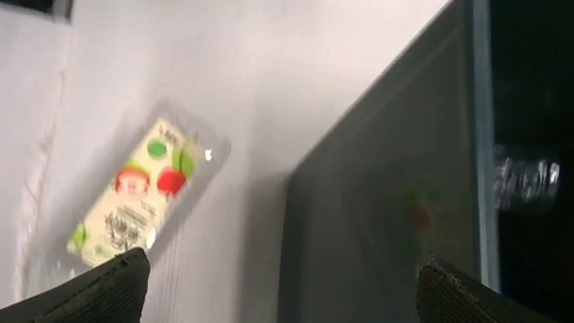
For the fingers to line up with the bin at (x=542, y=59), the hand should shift 6.9 inches to the right.
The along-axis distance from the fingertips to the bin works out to 8.5 inches.
